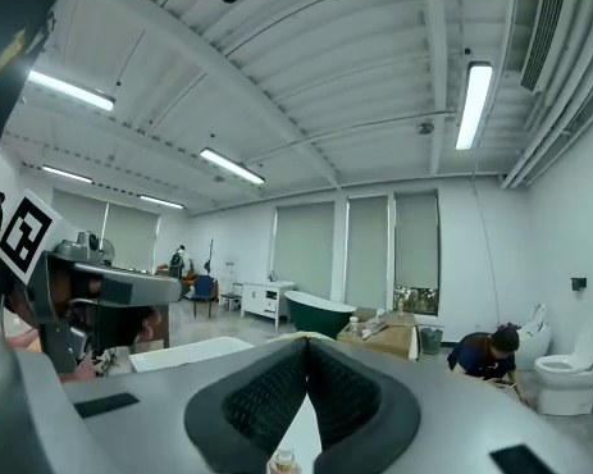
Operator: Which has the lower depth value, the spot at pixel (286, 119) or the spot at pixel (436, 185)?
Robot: The spot at pixel (286, 119).
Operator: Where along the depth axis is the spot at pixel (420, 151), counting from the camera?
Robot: 2.42 m.
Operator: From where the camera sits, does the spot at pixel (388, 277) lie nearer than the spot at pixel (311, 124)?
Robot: No.
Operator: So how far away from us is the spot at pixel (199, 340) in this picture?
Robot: 2.49 m.
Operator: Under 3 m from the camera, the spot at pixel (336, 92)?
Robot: Yes.
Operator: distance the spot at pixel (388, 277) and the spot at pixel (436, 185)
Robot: 1.79 m.
